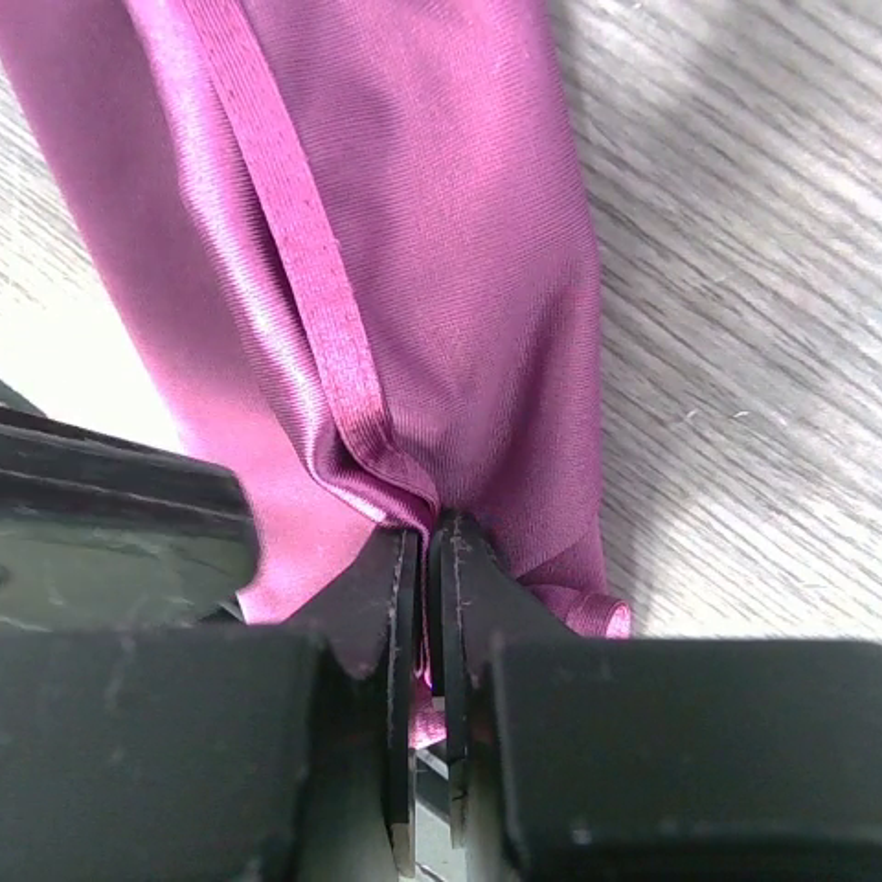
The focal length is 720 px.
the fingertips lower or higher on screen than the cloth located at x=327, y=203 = lower
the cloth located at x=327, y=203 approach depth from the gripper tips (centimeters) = 1.6
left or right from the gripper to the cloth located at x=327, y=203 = left
